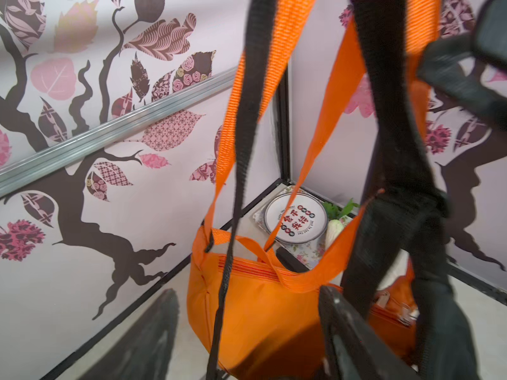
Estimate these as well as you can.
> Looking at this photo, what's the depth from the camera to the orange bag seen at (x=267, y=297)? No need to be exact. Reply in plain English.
Estimated at 28 cm.
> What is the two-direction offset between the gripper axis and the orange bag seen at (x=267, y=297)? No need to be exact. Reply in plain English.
Move the gripper 3 cm to the right and 17 cm down.
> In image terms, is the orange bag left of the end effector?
nope
